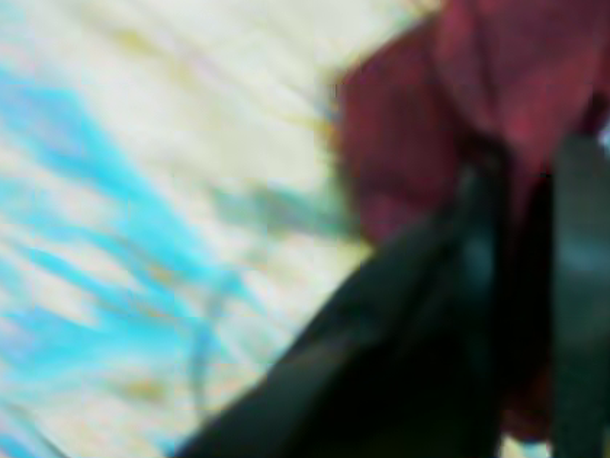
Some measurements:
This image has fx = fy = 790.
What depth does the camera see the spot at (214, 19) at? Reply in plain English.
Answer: Looks like 0.158 metres.
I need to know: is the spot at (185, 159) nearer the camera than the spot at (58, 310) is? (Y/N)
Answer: Y
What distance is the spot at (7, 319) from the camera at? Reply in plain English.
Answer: Its depth is about 0.224 metres.
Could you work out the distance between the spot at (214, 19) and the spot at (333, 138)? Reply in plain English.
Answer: Around 0.030 metres.
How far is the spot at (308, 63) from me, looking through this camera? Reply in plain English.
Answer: About 0.157 metres.
